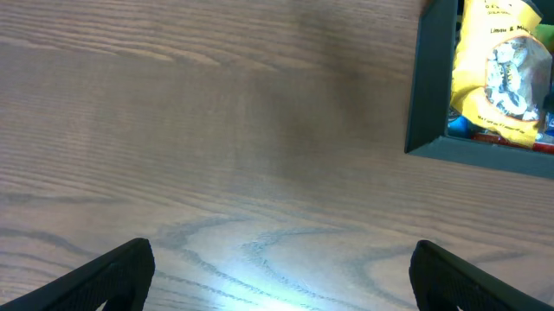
[INFO] fingertip advance needed to reach the yellow candy packet: 20.4 centimeters
[INFO] Up/down to aim the fingers at the yellow candy packet (camera frame): Up
[INFO] the yellow candy packet side relative to gripper (left/right): Right
